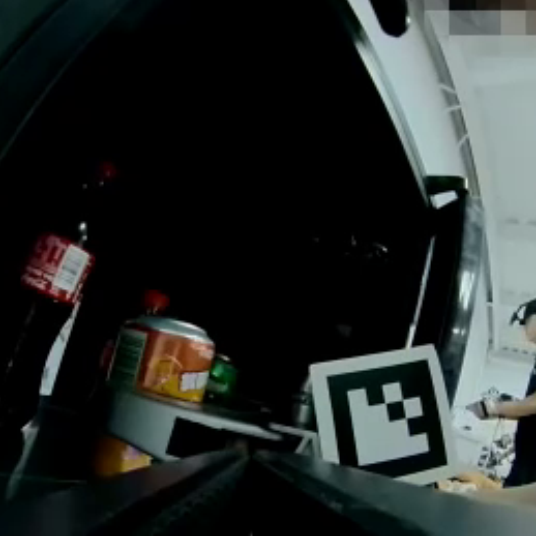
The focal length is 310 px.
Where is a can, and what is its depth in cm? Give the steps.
Location: (164, 356)
Endpoints: (117, 345), (210, 367)
Span in pixels = √((210 - 117)² + (367 - 345)²) = 96 px
Actual span ≈ 6.1 cm
Depth = focal length × actual span / span in pixels = 310 × 6.1 / 96 = 19.7 cm
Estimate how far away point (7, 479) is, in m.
0.219
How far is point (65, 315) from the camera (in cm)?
22.4
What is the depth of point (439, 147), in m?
1.513
